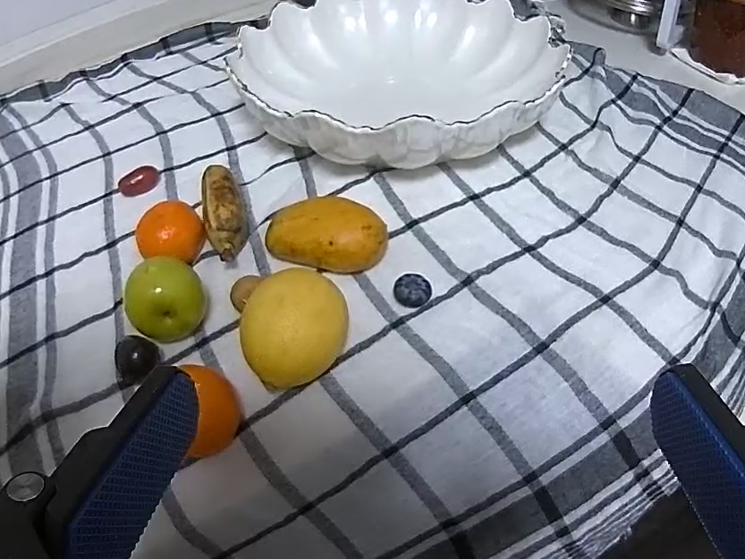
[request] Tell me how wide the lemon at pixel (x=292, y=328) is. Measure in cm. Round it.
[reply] About 6 cm.
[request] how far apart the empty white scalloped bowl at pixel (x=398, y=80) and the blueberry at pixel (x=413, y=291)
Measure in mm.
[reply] That's roughly 266 mm.
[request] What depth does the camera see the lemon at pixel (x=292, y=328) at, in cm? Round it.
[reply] It's about 25 cm away.
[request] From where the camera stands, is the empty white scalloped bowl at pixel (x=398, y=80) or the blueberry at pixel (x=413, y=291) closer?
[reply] The blueberry is nearer.
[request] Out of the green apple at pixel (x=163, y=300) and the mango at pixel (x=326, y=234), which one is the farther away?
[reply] The mango is the more distant one.
